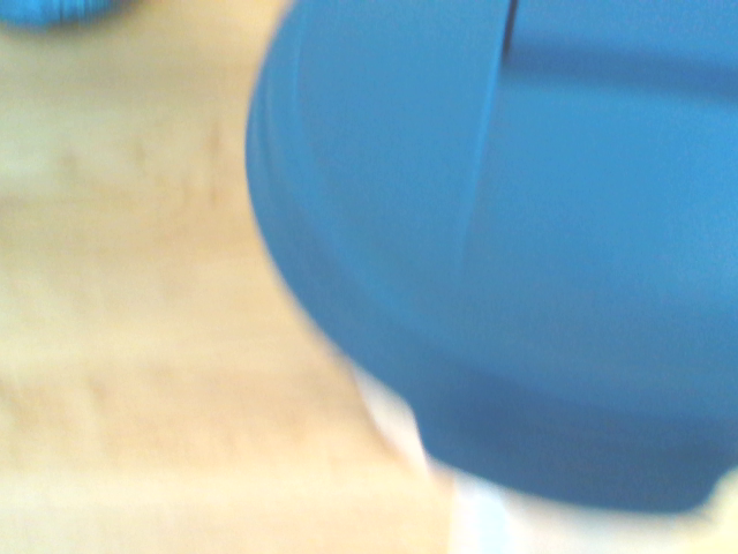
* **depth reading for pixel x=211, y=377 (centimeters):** 31.7
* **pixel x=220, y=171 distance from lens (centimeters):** 35.5
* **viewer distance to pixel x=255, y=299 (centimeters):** 33.0
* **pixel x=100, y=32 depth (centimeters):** 38.7
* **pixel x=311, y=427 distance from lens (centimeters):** 30.8
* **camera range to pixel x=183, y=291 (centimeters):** 33.2
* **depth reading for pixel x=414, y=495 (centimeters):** 29.7
